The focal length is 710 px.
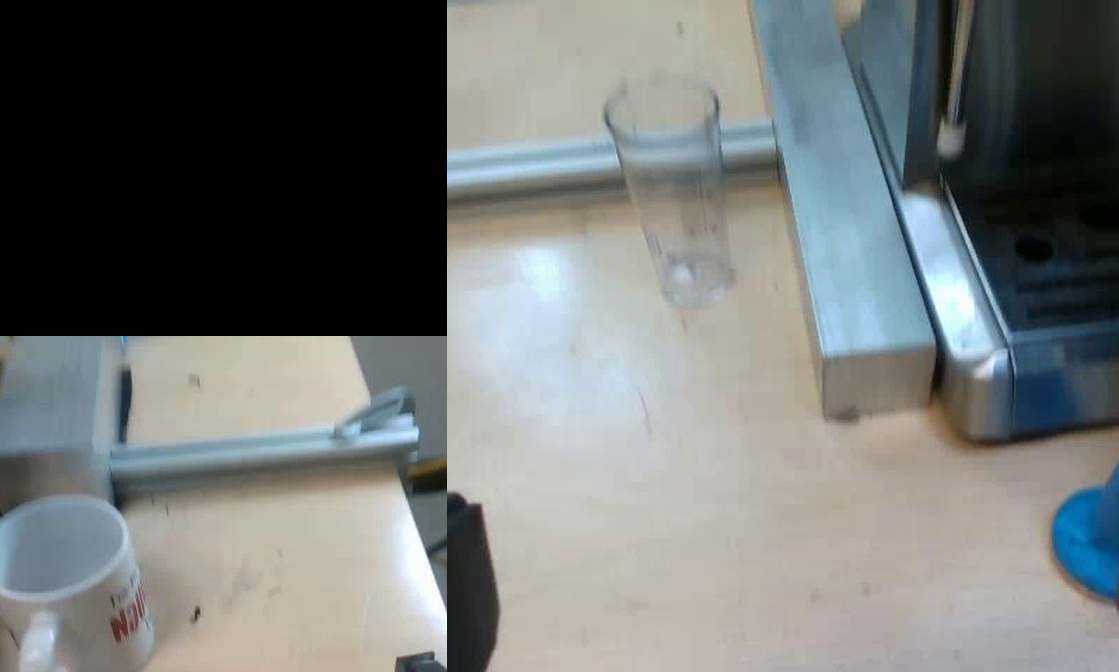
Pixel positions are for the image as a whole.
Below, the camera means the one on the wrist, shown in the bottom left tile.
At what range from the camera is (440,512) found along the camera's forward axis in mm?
1679

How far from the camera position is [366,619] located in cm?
46.3

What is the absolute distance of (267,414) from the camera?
2.148 feet

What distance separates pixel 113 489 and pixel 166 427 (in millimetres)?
109

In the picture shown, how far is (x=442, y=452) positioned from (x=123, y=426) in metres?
1.14

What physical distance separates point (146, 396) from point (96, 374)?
0.373 ft

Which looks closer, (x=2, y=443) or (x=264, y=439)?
(x=2, y=443)

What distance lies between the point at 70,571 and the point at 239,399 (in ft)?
0.93

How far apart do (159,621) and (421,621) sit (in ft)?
0.57

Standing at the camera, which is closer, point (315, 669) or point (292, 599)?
point (315, 669)

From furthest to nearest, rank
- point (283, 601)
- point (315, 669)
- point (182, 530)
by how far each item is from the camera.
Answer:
point (182, 530) → point (283, 601) → point (315, 669)

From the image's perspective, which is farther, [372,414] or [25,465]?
[372,414]

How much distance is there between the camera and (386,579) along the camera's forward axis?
1.601ft

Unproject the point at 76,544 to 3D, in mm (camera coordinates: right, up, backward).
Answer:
(-91, -25, -448)

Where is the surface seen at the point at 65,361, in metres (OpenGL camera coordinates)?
(-0.128, 0.115, -0.600)

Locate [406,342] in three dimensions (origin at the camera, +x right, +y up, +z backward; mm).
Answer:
(365, 320, -1451)

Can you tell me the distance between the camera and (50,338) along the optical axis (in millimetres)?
633

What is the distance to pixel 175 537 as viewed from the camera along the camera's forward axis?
0.54 meters

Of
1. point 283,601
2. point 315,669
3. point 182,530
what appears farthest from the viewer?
point 182,530

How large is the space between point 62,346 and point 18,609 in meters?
0.31

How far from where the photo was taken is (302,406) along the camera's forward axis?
66.1 centimetres

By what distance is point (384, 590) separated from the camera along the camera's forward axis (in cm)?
48.1

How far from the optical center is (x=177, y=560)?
52.0cm
